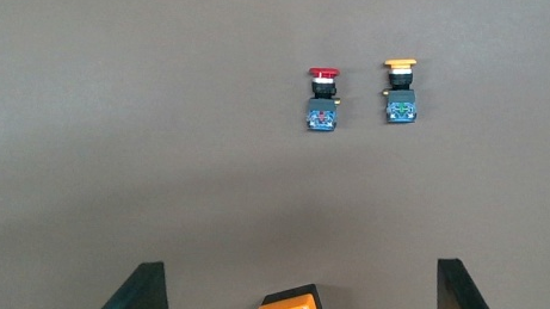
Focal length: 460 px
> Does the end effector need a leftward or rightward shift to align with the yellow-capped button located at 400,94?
Going by the photo, right.
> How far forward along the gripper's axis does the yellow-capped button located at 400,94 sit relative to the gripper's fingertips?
Something like 40.3 centimetres.
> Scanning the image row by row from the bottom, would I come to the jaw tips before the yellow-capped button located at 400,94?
Yes.
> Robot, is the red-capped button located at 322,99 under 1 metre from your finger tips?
Yes
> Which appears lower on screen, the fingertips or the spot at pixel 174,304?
The spot at pixel 174,304 is lower in the shot.
